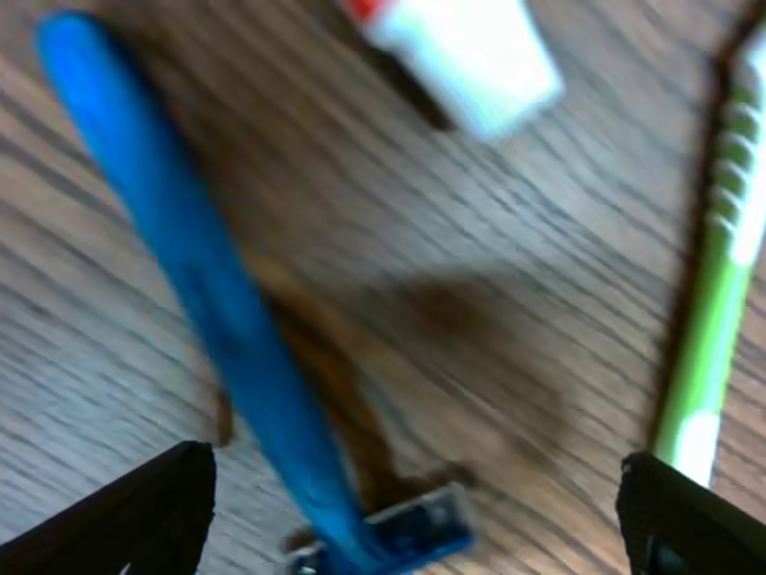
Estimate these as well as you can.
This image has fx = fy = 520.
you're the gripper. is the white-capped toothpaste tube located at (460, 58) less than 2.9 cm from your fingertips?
Nope
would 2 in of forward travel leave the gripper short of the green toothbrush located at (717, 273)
Nope
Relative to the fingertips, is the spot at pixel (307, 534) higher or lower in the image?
Lower
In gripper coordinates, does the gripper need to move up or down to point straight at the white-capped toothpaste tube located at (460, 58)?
Up
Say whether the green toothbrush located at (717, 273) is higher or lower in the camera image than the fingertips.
Higher
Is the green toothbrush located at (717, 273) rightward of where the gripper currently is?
Yep
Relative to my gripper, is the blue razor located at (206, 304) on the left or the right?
Left
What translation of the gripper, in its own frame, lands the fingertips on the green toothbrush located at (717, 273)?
Right by 6.2 cm, then up by 2.9 cm, then forward by 2.4 cm
